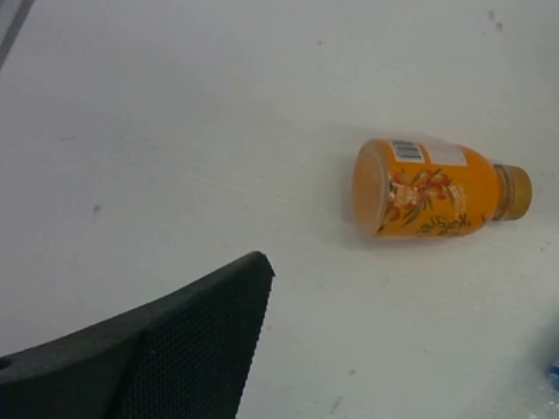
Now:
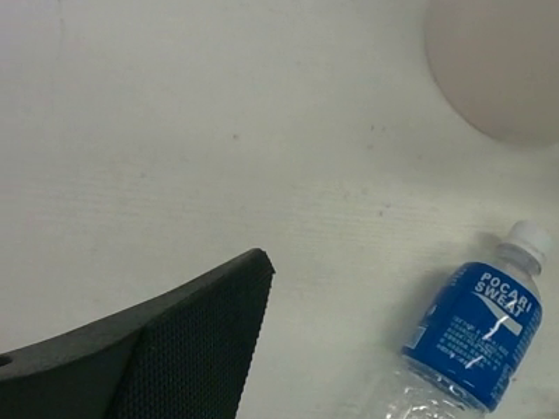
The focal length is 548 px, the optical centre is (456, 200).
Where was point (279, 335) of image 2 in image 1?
[451, 339]
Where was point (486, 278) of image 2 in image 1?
out of view
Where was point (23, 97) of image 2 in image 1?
[288, 119]
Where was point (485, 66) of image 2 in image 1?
out of view
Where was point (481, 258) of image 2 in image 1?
out of view
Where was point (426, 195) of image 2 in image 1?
out of view
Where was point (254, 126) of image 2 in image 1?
hidden
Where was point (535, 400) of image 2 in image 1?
out of view
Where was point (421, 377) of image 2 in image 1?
out of view
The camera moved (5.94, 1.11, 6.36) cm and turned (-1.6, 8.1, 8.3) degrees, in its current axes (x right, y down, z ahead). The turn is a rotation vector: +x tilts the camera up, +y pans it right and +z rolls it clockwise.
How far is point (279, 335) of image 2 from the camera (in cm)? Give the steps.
In image 1: (451, 339)
Lens distortion: small
Without the rotation = (451, 339) rotated by (1.6, -8.1, -8.3) degrees = (393, 329)
Disparity in x = 393 - 279 = 114 px
Pixels from centre = 393 - 456 = -63 px
Depth = (focal length * move right - pixels from centre * move ahead) / disparity = (548 * 5.94 - (-63) * 6.36) / 114 = (3255.12 - (-400.68)) / 114 = 3655.8 / 114 = 32.1 cm
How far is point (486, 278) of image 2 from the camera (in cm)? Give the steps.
In image 1: out of view, so can't triangulate
Depth by eye ~ 32.0 cm
